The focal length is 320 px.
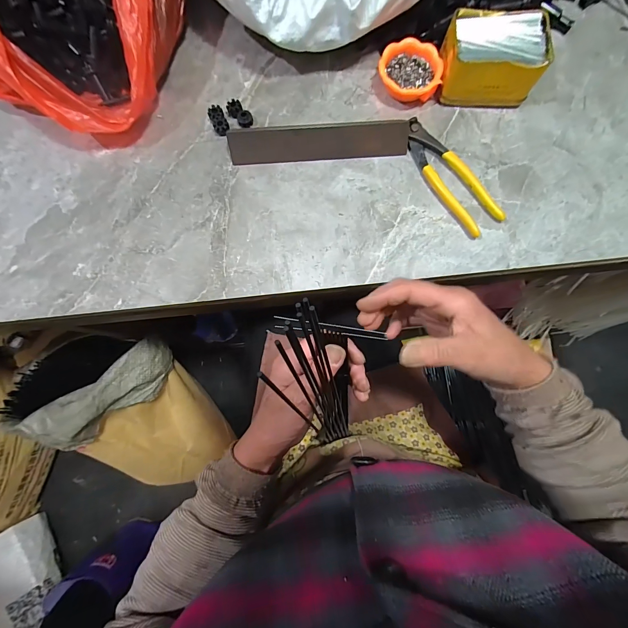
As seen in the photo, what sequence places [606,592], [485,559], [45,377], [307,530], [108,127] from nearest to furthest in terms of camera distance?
[606,592] < [485,559] < [307,530] < [108,127] < [45,377]

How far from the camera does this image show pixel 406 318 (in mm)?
330

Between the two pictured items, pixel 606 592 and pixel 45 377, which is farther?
pixel 45 377

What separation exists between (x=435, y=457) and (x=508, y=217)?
0.338 m

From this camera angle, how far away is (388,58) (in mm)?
408

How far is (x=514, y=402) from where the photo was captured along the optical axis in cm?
29.3

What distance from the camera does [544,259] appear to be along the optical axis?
0.383m

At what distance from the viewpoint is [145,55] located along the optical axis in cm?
36.0

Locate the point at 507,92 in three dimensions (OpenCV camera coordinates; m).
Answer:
(0.242, -0.276, 0.398)

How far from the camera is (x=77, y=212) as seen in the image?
39.2cm

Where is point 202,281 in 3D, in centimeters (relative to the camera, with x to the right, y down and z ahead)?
(-13.0, -3.8, 37.2)

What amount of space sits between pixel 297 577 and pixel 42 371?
659 mm

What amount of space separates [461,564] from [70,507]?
1373 mm

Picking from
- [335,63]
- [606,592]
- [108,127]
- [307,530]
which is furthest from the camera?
[335,63]

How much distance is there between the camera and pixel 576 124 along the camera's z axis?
0.421 meters

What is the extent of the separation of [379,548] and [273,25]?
0.523 m

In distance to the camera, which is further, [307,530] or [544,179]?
[544,179]

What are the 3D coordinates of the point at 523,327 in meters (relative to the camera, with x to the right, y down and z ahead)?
(0.664, 0.042, 1.009)

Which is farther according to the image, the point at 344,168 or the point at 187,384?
the point at 187,384

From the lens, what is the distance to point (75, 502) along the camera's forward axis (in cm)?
109.4

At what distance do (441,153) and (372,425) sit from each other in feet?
1.280

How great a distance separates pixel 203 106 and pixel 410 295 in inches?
14.61

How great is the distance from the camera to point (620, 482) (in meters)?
0.283
